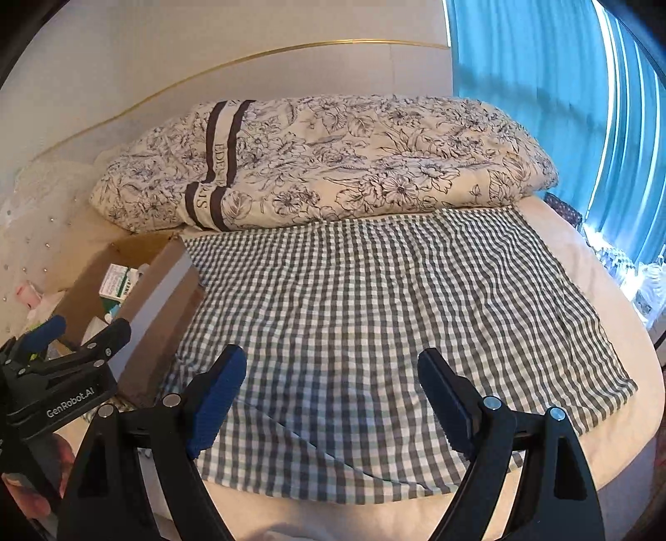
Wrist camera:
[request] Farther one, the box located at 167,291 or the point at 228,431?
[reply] box located at 167,291
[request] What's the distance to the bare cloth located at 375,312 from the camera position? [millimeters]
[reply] 391
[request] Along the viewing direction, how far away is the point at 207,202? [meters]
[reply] 0.606
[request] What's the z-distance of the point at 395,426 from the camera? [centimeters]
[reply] 24.8
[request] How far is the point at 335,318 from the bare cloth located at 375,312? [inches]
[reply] 2.5
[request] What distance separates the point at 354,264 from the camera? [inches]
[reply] 19.2
